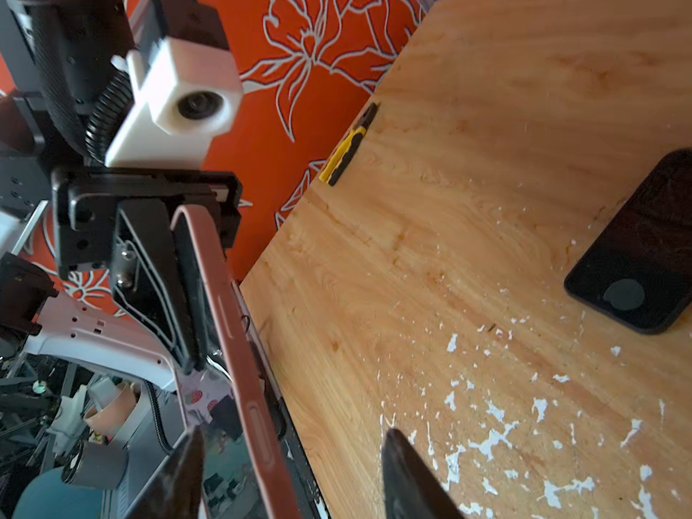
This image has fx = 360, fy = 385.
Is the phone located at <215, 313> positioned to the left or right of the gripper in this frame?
left

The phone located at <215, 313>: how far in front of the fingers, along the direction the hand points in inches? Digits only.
2.1

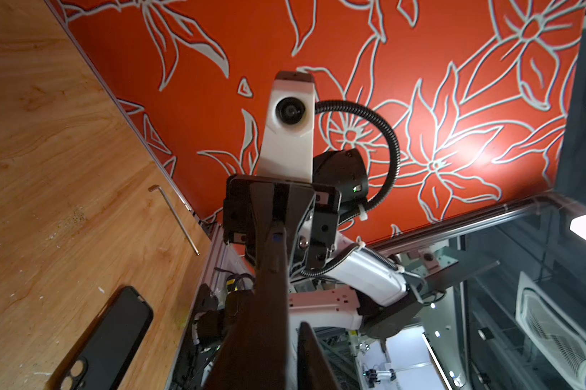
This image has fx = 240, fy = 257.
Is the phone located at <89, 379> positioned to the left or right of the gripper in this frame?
left

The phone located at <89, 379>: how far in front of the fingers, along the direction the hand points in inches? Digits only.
4.5

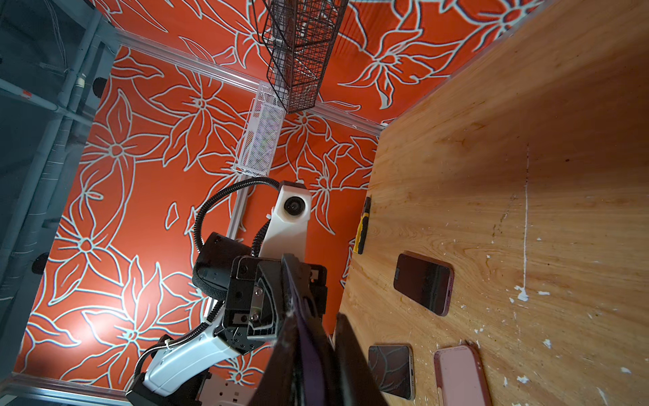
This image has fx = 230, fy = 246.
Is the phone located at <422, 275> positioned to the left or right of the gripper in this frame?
right

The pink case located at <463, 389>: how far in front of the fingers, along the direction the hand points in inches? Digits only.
3.5

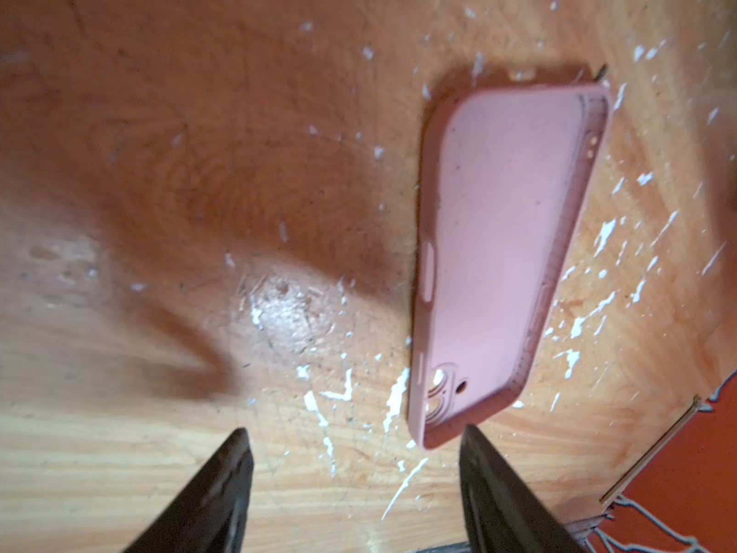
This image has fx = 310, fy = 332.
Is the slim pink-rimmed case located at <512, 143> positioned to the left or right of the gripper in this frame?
right

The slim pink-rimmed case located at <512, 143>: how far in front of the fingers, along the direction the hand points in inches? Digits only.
2.1

